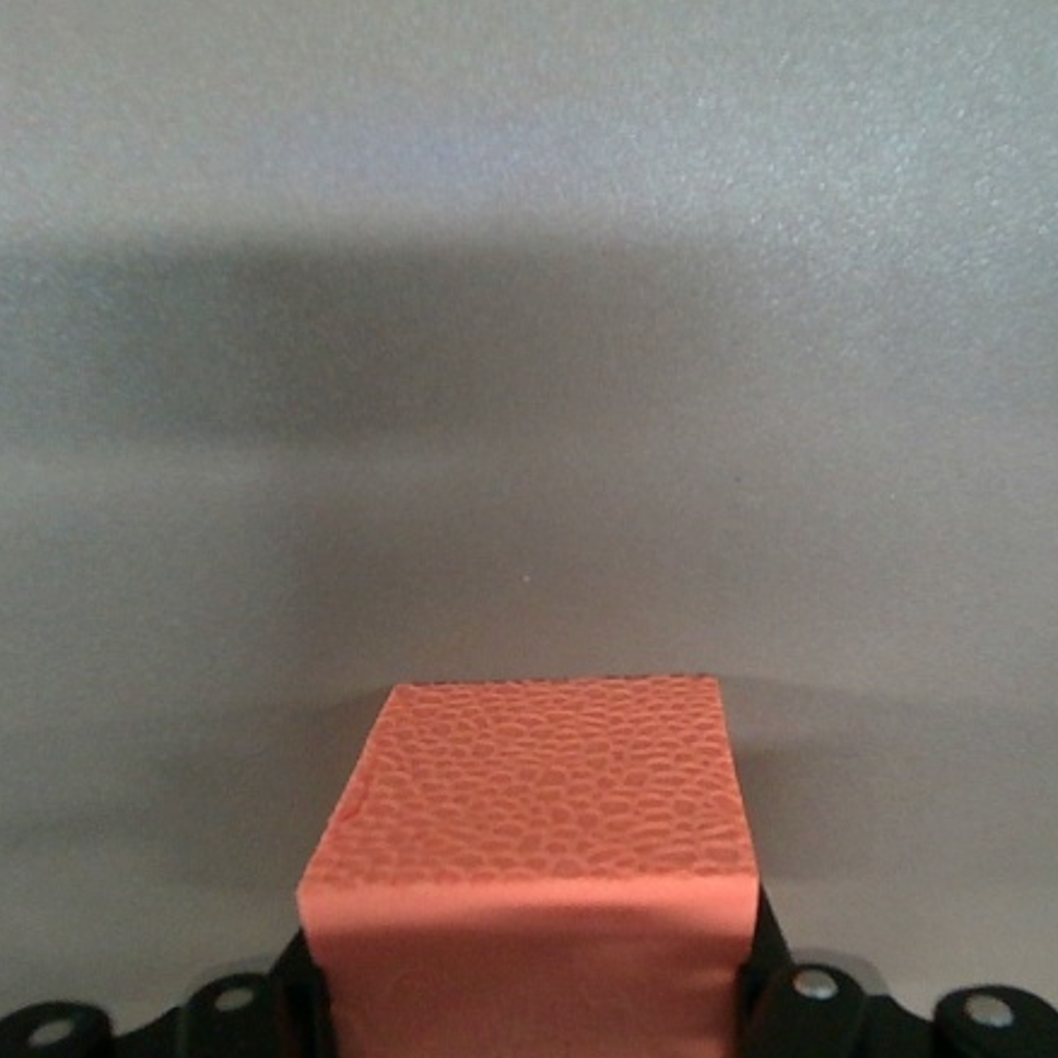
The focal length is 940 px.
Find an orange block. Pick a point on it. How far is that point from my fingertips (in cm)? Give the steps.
Where the fingertips would meet: pixel (552, 912), depth ≈ 16.4 cm
Orange block: pixel (529, 888), depth ≈ 12.0 cm
Ahead = object depth - fingertip depth = 12.0 - 16.4 = -4.4 cm
Right of the fingertips ≈ 0.0 cm
Down from the fingertips ≈ -1.9 cm
Straight-line distance = sqrt(ahead^2 + right^2 + down^2) = sqrt((-4.4)^2 + 0.0^2 + (-1.9)^2) = 4.8 cm
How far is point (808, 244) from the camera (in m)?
0.14
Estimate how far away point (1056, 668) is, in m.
0.17
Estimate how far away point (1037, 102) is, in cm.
13.8
